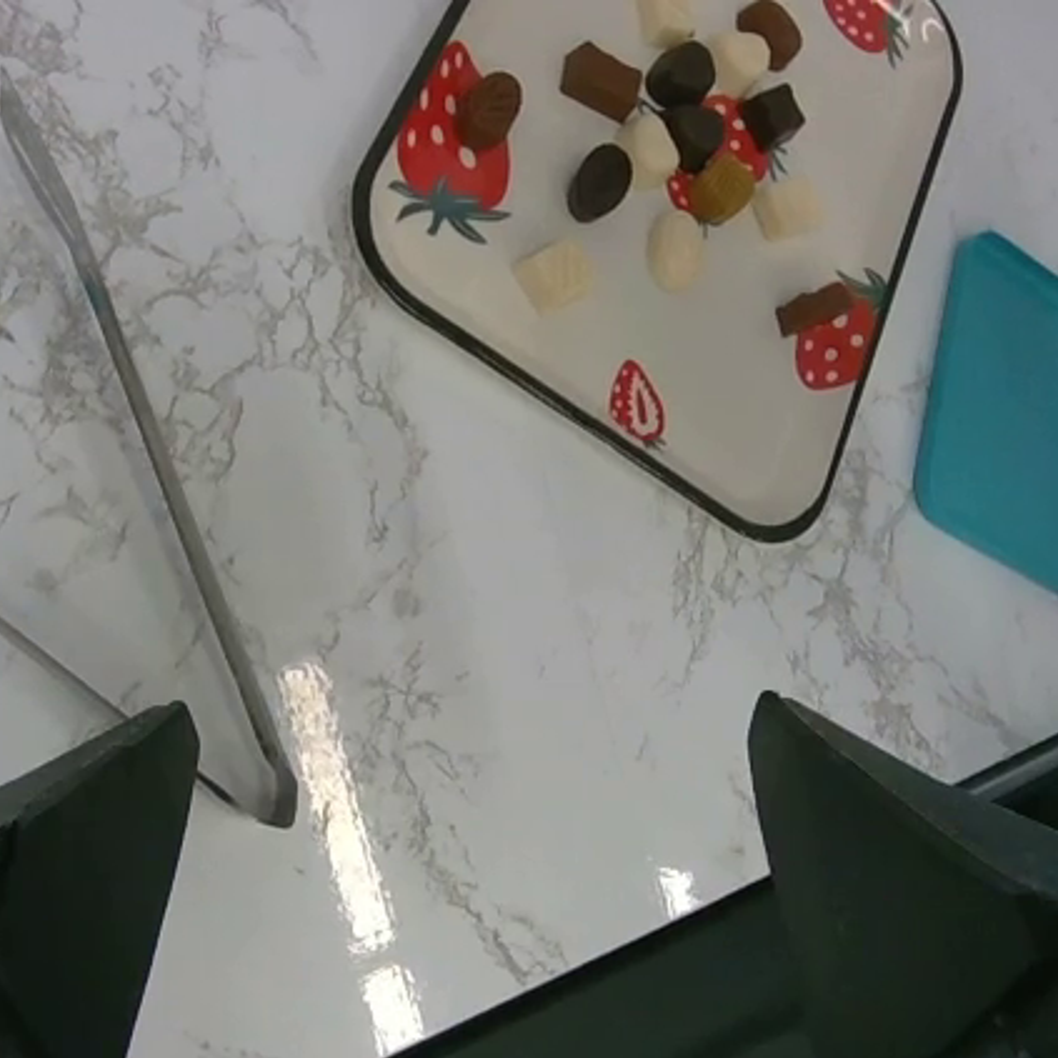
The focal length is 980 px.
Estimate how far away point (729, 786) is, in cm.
45.9
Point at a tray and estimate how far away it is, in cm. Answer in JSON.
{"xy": [1039, 448], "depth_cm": 57.5}
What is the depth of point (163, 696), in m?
0.354
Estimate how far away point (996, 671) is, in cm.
54.6
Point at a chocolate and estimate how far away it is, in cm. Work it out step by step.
Position in the image: (599, 81)
Endpoints: (565, 63), (637, 99)
Size in the image = √((637 − 565)² + (99 − 63)²) = 80 px
Real size ≈ 3.7 cm
Depth = focal length × real size / size in the image = 980 × 3.7 / 80 = 45.3 cm
